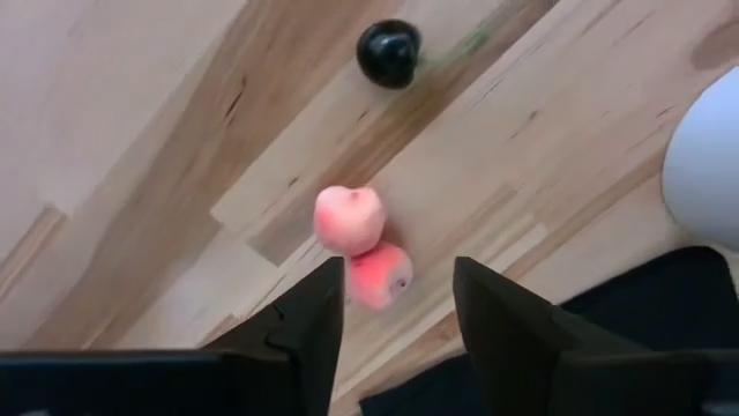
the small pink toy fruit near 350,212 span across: 1.2 in.
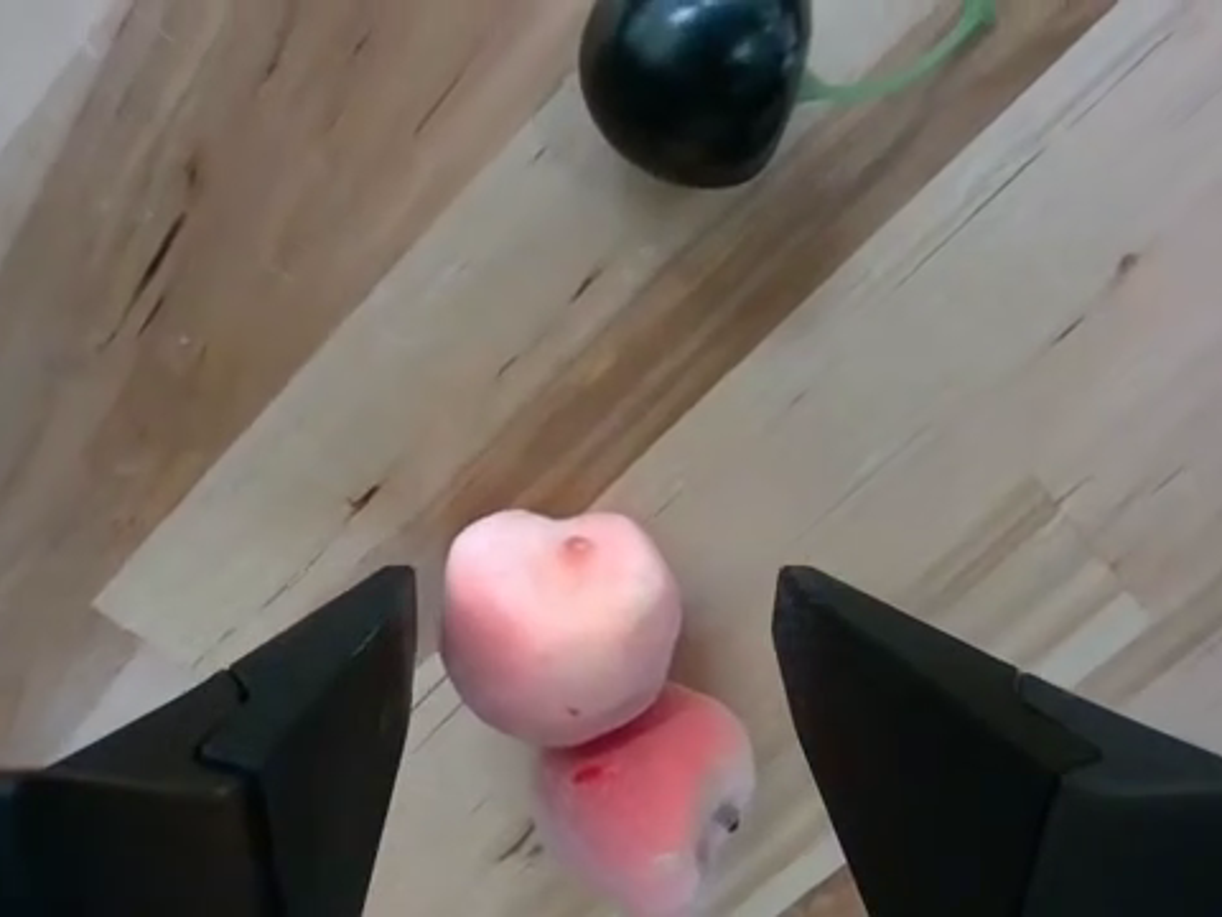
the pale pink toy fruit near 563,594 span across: 1.2 in.
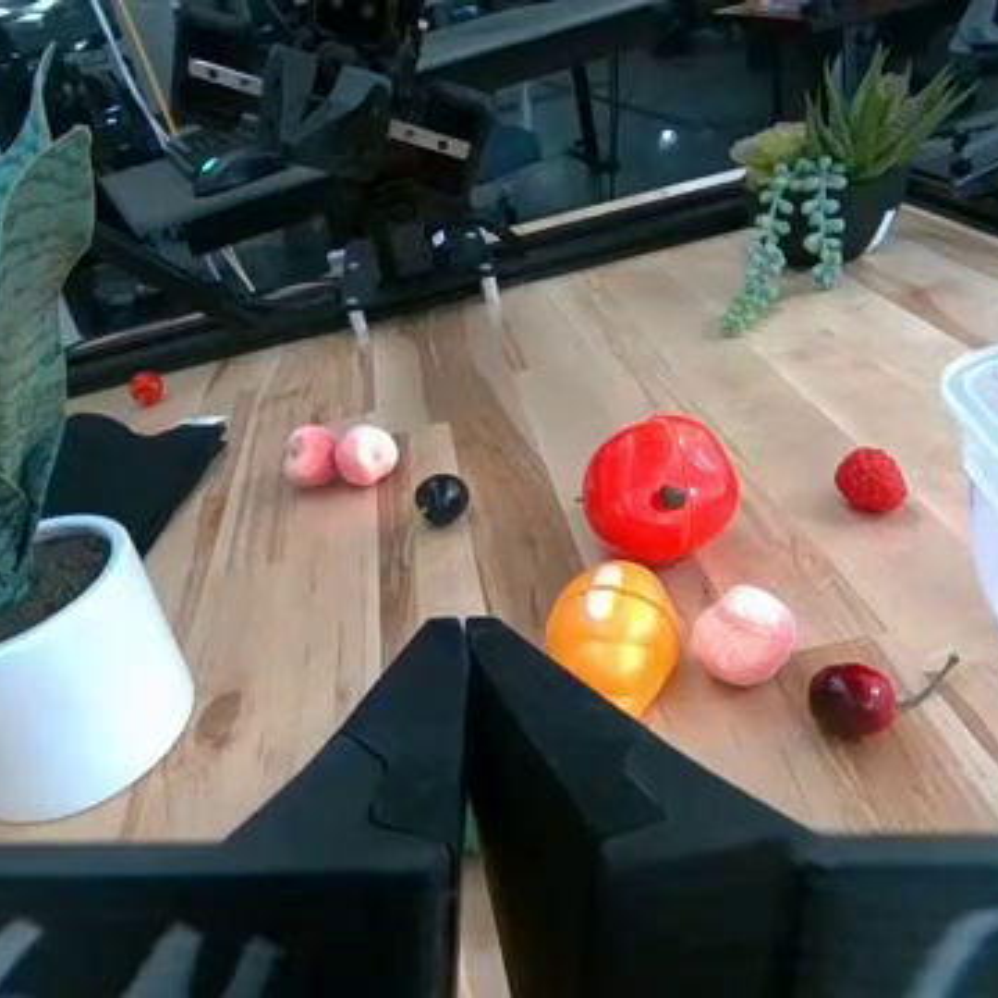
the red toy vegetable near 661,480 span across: 2.3 in.
